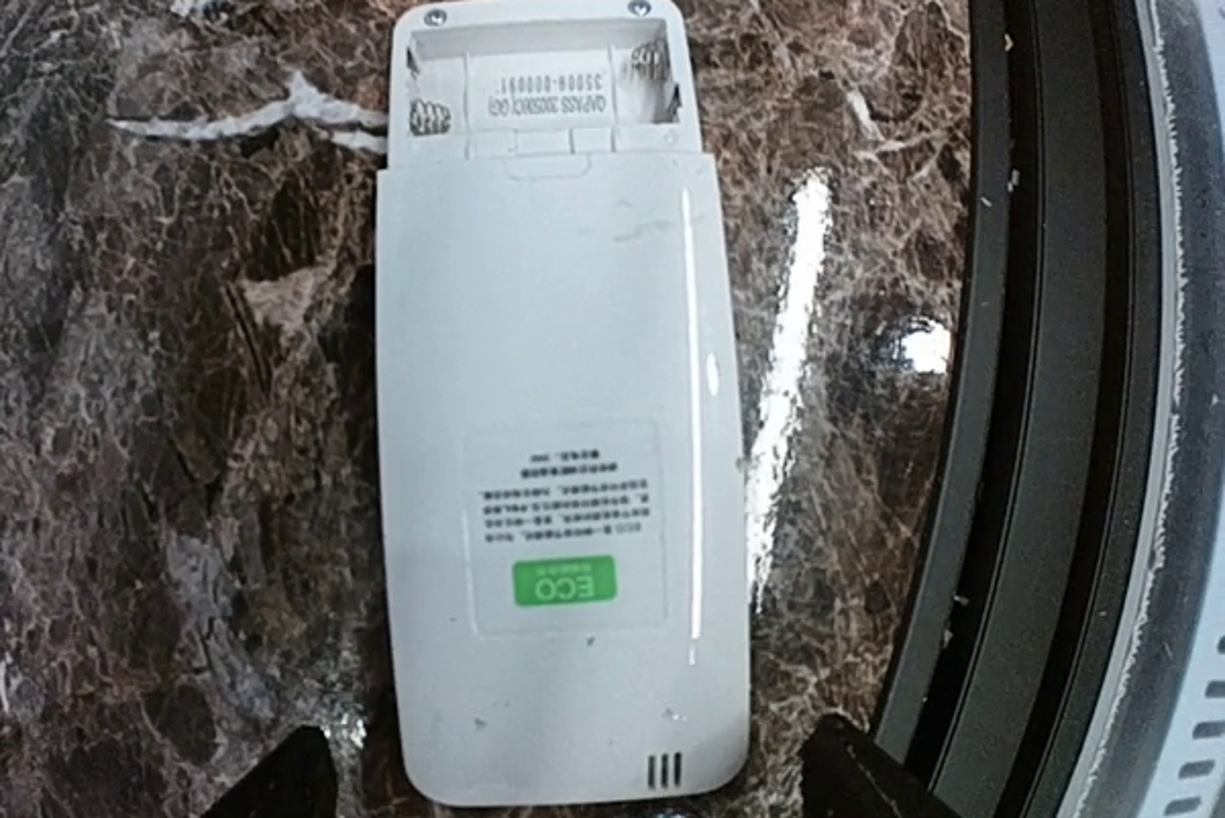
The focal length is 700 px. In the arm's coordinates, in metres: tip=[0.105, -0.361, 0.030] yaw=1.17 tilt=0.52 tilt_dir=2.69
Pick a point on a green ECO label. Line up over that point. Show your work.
Green ECO label: at (588, 578)
Where the gripper would land: (571, 751)
Error right in the image ≈ 0.004 m
Error up in the image ≈ 0.028 m
Image right, in the arm's axes = (cos(yaw), sin(yaw)) = (cos(1.17), sin(1.17)) = (0.390, 0.921)
Image up, in the arm's axes = (-sin(yaw), cos(yaw)) = (-0.921, 0.390)
Move = error right * image right + error up * image up = 0.004 * (0.390, 0.921) + 0.028 * (-0.921, 0.390) = (-0.024, 0.015) m
New position = tip + move = (0.105, -0.361) + (-0.024, 0.015) = (0.081, -0.346) m
Distance to move = sqrt((-0.024)^2 + 0.015^2) = 0.028 m
Already lined up (within 0.02 m)? 0.028 >= 0.02, so no
